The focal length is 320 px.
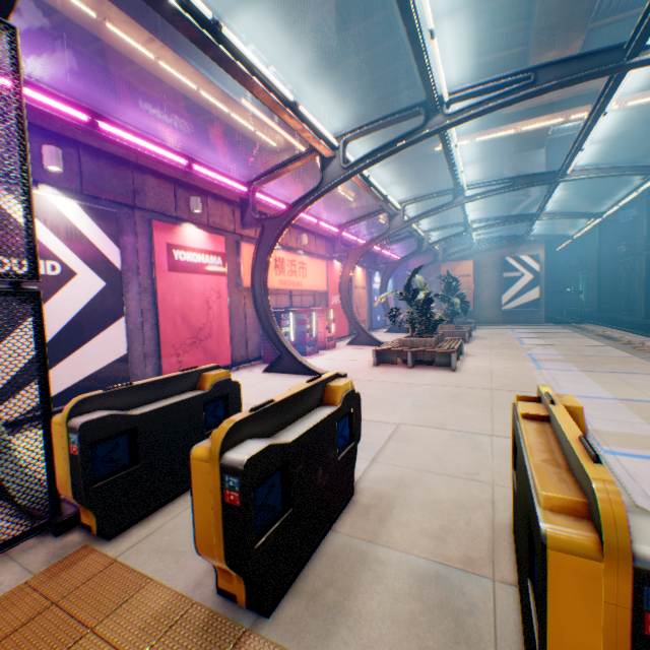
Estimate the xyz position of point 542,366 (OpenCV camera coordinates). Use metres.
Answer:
(6.91, 1.30, 10.30)

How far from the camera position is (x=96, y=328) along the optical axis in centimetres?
729

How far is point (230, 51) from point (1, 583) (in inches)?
298

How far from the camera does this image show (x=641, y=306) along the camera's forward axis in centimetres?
2769

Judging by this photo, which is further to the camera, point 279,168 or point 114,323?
point 279,168

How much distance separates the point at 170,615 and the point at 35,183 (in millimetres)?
7875

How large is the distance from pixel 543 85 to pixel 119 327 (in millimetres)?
10952

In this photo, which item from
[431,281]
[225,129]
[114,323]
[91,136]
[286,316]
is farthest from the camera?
[431,281]

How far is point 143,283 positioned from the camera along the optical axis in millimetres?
8445

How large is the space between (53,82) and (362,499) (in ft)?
31.8

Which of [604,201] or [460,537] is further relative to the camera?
[604,201]

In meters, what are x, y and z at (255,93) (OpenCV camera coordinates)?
(-1.37, -4.55, 6.39)

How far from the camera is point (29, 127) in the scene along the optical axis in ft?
20.7

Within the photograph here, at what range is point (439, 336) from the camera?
39.7 ft

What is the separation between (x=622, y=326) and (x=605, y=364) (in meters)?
28.6

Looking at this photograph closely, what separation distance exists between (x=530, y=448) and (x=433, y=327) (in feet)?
33.5

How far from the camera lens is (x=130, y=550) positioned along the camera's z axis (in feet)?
9.80

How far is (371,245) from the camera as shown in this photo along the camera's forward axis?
16.2m

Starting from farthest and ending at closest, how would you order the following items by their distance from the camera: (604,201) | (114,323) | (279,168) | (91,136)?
(604,201)
(279,168)
(114,323)
(91,136)

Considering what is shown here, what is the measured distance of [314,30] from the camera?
50.1 ft

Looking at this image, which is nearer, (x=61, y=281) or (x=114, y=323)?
(x=61, y=281)

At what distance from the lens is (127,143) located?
7.08 metres

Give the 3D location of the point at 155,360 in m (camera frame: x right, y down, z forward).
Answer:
(-4.54, 0.94, 8.73)
